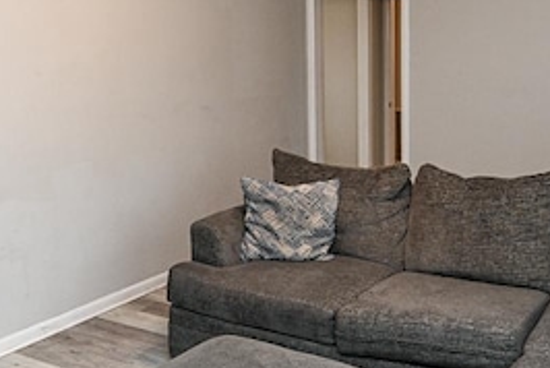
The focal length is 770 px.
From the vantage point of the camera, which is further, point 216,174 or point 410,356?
point 216,174

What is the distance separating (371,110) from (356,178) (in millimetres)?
3662

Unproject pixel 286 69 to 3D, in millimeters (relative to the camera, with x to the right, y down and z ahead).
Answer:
(79, -880, 6027)

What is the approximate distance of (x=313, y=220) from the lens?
3768 millimetres

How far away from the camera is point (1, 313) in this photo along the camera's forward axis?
3.76 meters

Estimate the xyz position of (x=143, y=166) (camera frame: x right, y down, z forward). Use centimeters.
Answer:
(-80, -10, 464)

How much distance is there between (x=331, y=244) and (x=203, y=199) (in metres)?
1.56

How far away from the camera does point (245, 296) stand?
3327mm

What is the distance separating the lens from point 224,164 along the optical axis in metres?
5.37

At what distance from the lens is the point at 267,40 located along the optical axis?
578 cm

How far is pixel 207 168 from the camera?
5.20m

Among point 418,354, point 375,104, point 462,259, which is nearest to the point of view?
point 418,354

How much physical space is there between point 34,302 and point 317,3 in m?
3.50

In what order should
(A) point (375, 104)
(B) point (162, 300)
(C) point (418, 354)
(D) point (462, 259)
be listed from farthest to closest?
(A) point (375, 104)
(B) point (162, 300)
(D) point (462, 259)
(C) point (418, 354)

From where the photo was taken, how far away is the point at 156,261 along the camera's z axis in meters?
4.80

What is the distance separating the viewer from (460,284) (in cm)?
330

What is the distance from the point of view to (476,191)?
3.48 metres

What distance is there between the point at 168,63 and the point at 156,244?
1135mm

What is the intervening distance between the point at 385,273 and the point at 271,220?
2.00ft

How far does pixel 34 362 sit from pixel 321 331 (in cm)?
147

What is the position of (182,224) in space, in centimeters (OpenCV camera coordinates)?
(-60, 27, 499)

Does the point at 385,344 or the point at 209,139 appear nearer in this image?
the point at 385,344
